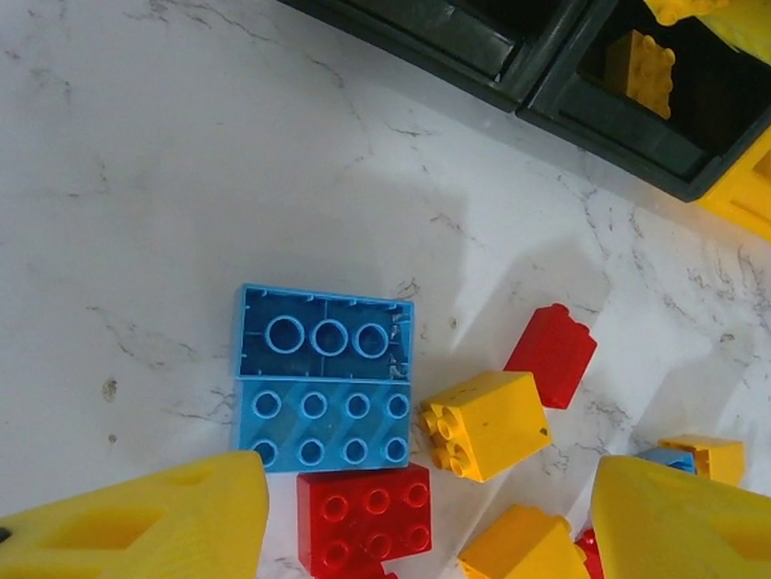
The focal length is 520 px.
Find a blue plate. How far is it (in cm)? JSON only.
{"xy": [326, 372], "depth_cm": 18.9}
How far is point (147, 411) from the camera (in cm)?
17.7
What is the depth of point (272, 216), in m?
0.20
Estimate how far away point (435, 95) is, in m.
0.24
